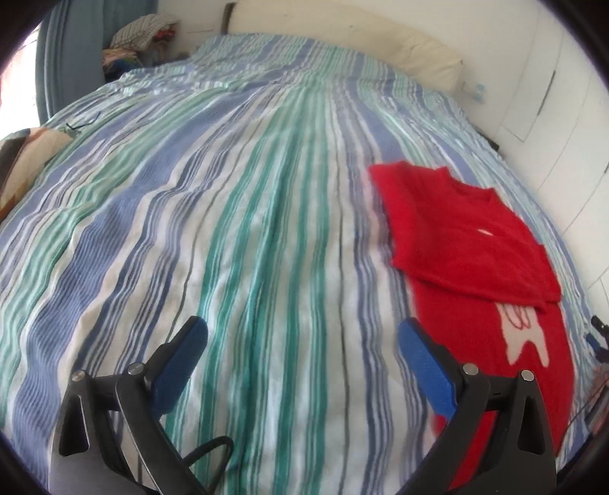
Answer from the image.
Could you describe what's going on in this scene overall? A gripper with two open fingers is held over a bed in a bedroom. A partly folded piece of clothing lies on the bedspread, with a long cream cushion at the far end. White cupboard doors line the right side, and a curtain hangs at the far left.
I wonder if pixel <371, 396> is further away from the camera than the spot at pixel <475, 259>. No.
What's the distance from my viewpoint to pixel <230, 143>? Around 27.0 cm.
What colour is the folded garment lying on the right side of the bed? Bright red
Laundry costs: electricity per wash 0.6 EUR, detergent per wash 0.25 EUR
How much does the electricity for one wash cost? 0.6 EUR
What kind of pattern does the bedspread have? Lengthwise stripes
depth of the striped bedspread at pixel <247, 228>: Around 18.1 cm.
